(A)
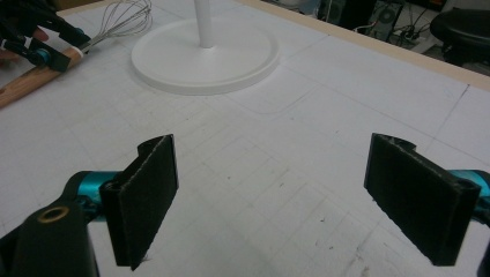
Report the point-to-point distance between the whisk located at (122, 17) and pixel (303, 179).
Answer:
around 45.5 cm
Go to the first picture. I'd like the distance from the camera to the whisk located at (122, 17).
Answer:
around 46.3 cm
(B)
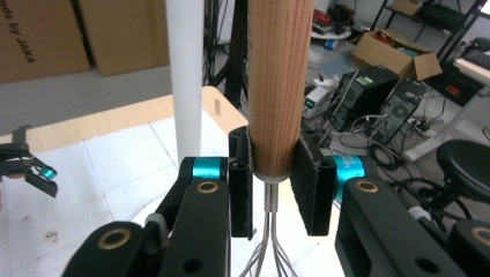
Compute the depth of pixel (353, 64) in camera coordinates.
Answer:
around 241.7 cm
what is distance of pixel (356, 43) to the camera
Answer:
around 278.4 cm
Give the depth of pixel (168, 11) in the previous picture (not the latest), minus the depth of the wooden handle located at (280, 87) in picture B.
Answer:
39.9 cm
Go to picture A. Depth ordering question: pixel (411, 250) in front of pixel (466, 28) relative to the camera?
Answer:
yep
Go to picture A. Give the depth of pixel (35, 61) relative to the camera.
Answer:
around 29.3 cm
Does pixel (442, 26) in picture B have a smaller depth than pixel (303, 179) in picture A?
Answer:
nope
